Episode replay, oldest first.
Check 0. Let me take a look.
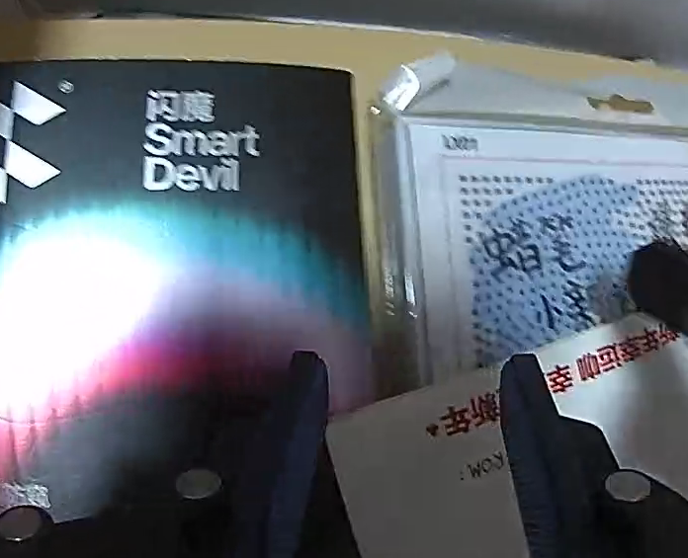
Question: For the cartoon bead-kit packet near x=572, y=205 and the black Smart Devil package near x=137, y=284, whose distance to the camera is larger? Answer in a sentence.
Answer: My answer is the cartoon bead-kit packet.

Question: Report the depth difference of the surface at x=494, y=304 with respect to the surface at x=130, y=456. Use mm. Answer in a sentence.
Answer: My estimate is 29 mm.

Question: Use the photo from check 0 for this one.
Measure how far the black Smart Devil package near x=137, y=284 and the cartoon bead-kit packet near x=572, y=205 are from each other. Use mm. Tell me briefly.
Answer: About 114 mm.

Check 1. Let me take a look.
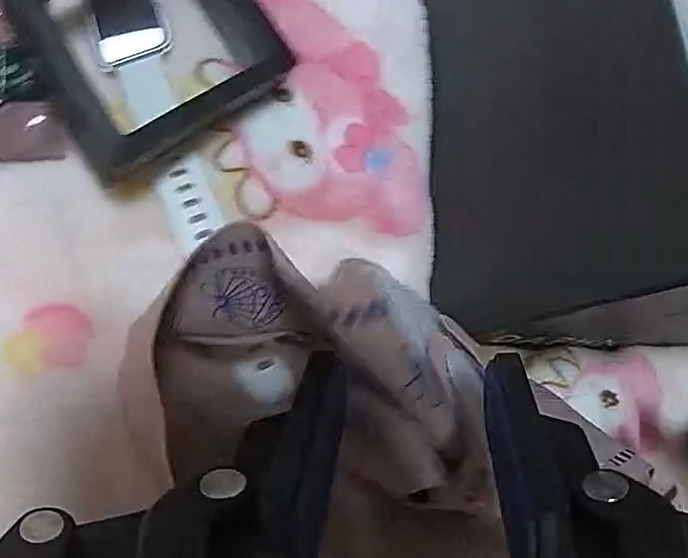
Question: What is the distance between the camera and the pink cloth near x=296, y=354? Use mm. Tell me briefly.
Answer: Around 123 mm.

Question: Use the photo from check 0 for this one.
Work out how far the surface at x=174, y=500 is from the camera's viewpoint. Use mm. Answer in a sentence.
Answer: That's 79 mm.

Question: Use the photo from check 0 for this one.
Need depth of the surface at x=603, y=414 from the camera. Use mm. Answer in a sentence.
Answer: The surface at x=603, y=414 sits about 148 mm away.

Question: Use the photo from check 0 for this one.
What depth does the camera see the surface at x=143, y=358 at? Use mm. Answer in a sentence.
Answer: It's about 124 mm away.

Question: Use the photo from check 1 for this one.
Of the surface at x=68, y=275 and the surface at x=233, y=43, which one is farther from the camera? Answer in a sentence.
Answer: The surface at x=233, y=43 is further away.

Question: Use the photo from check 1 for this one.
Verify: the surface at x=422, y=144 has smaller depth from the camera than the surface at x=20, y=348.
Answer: no

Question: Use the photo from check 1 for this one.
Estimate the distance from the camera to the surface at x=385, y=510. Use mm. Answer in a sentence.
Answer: Its depth is about 124 mm.

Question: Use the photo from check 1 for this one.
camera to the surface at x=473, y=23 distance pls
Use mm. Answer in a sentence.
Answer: It's about 197 mm away.

